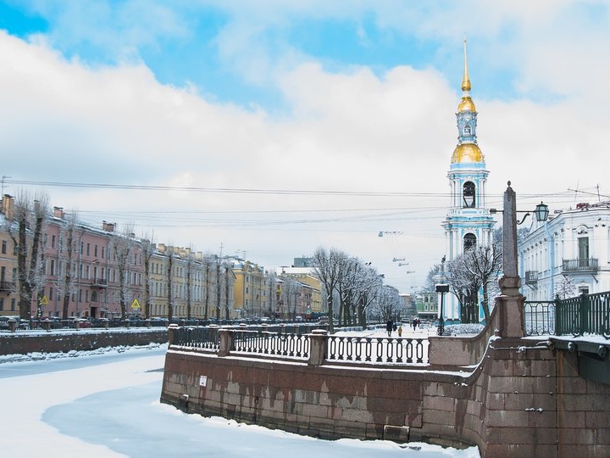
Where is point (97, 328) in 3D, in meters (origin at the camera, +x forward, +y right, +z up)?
(57.38, -15.53, -7.43)

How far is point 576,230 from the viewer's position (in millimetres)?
53531

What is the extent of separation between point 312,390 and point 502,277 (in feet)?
21.9

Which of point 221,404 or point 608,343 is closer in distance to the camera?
point 608,343

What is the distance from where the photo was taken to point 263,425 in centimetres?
2276

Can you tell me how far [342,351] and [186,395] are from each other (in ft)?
23.5

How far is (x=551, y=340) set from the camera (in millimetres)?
16868

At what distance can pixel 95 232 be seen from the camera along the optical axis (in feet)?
262

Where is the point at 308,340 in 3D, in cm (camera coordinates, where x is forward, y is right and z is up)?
(2248, 11, -327)

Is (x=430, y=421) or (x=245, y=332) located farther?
(x=245, y=332)

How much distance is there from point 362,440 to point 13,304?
5262 cm

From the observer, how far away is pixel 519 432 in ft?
54.6

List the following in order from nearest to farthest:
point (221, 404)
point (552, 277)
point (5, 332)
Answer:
1. point (221, 404)
2. point (5, 332)
3. point (552, 277)

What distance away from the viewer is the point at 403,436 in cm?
1971

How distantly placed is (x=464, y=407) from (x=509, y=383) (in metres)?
2.18

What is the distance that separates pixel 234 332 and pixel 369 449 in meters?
7.31

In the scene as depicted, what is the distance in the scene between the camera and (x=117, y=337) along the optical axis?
56108 millimetres

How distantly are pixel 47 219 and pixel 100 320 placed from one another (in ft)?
29.4

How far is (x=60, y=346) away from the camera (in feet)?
160

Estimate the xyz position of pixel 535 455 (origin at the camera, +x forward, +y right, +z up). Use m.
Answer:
(16.48, 4.98, -4.89)

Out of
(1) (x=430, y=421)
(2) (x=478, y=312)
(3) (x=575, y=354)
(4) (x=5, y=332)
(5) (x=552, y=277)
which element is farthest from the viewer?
(2) (x=478, y=312)

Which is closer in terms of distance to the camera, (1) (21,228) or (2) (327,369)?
(2) (327,369)

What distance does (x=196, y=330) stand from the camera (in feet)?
92.8
